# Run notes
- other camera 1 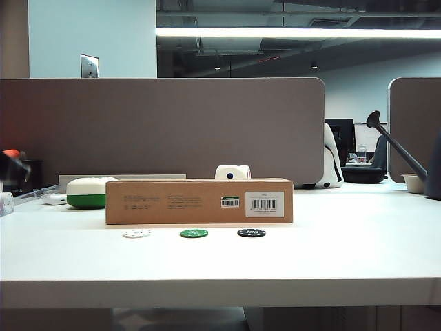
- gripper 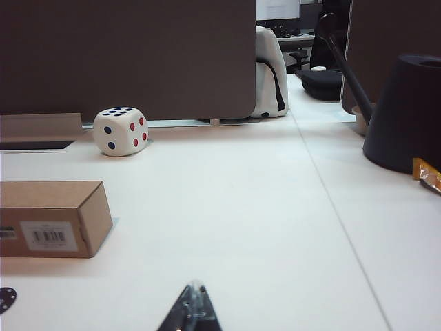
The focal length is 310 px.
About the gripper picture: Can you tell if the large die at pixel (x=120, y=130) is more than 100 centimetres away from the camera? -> No.
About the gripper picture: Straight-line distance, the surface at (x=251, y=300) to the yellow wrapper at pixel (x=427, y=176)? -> 34.5 centimetres.
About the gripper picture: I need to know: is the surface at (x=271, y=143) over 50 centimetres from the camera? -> Yes.
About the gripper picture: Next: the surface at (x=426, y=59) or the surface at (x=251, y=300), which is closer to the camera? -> The surface at (x=251, y=300).
